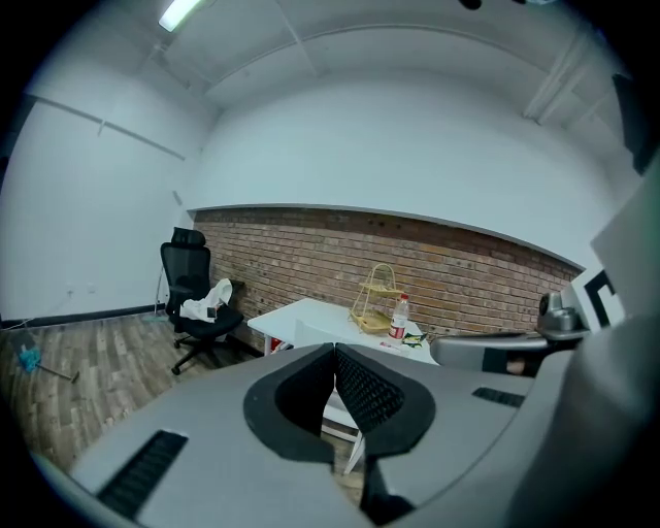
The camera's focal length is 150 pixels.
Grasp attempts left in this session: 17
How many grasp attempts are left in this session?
There are 17 grasp attempts left.
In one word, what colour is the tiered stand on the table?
Yellow
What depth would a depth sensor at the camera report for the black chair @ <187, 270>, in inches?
It's about 41.6 inches away.
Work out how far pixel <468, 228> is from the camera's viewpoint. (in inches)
It's roughly 30.2 inches from the lens.
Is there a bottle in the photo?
Yes, there is a bottle on the table.
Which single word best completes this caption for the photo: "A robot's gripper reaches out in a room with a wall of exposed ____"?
Brick
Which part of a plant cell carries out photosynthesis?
The chloroplast
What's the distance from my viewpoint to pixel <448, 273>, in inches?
Its depth is about 34.6 inches.
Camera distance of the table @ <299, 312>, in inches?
The camera is 32.8 inches from the table @ <299, 312>.
